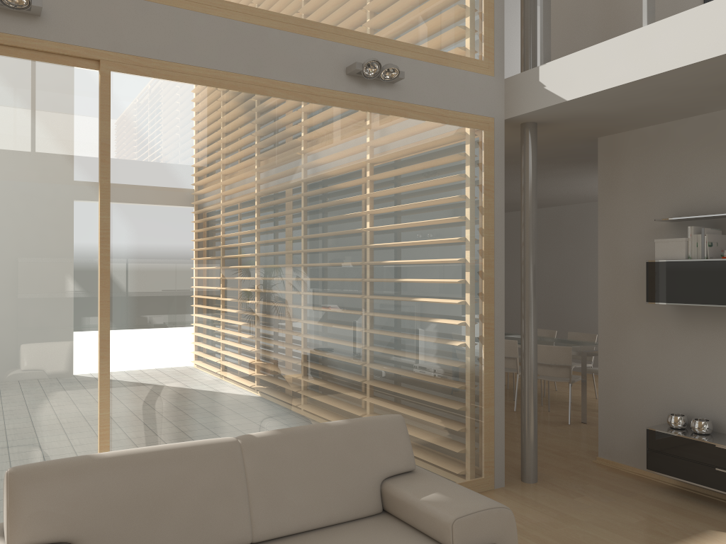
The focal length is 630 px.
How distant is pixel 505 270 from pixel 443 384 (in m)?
7.51

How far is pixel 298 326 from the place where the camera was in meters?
3.76

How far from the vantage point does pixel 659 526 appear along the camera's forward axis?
12.7 feet

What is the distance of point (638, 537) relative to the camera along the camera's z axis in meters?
3.72

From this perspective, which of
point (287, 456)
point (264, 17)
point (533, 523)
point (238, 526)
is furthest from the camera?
point (533, 523)

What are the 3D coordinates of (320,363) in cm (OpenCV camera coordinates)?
(-26, 56, 384)

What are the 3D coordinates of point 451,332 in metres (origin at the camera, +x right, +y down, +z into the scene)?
(0.62, 0.42, 4.37)

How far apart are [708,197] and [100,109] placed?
398cm

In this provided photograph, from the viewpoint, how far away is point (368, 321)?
4015mm

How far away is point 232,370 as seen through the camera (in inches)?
140

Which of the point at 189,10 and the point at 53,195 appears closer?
the point at 53,195

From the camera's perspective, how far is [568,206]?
10280 mm

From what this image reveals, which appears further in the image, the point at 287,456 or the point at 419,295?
the point at 419,295

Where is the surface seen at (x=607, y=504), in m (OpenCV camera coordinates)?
(1.66, 1.58, 4.26)

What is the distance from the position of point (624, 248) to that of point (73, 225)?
4.00 metres

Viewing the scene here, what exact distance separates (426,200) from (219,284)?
154cm

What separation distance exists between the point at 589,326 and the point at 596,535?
21.5 feet

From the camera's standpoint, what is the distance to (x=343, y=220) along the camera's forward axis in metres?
3.92

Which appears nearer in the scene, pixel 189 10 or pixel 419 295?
pixel 189 10

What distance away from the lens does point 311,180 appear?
3811 mm

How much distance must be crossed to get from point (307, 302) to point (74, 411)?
1384mm

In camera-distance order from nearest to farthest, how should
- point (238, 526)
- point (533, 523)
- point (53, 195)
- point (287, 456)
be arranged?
1. point (238, 526)
2. point (287, 456)
3. point (53, 195)
4. point (533, 523)

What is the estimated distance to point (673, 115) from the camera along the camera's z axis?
14.8 feet
